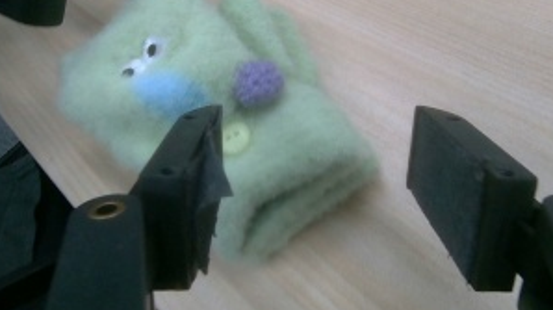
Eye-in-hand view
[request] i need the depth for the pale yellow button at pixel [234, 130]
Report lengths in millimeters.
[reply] 131 millimeters.
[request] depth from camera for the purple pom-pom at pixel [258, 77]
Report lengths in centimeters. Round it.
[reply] 13 centimeters.
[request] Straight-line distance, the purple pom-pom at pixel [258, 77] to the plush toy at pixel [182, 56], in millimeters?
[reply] 27 millimeters.
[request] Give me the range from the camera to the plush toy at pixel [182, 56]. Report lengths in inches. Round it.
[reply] 5 inches.
